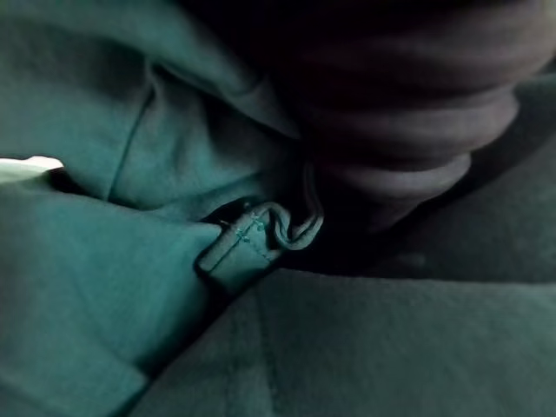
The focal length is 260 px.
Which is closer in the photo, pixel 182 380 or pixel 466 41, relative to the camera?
pixel 466 41

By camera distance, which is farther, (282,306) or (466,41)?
(282,306)

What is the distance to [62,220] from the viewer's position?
65 mm

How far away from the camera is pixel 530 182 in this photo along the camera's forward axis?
8.7 cm

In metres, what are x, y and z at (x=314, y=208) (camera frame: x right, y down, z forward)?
(0.009, -0.003, 0.079)

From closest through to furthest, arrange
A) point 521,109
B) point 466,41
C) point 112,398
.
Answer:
point 466,41 < point 112,398 < point 521,109

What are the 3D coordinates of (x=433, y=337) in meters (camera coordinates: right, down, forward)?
(0.034, 0.028, 0.060)

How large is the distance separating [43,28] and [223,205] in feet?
0.178

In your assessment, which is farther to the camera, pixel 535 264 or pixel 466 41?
pixel 535 264

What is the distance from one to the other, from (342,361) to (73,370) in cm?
6.6

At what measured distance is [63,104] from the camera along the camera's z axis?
62mm

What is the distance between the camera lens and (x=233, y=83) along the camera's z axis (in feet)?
0.201

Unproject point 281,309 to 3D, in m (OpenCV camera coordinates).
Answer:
(-0.001, 0.027, 0.076)

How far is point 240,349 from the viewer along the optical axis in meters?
0.072

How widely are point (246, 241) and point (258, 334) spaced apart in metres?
0.026

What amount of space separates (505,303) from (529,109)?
8.1 centimetres

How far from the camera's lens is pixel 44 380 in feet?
0.199

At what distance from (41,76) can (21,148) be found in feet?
0.059

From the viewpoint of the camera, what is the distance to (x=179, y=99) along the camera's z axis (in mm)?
67

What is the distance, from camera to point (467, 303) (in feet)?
0.207

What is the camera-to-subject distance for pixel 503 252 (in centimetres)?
7.9

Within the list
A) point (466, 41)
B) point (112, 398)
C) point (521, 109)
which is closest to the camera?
point (466, 41)

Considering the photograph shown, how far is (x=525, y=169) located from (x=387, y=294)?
0.228ft
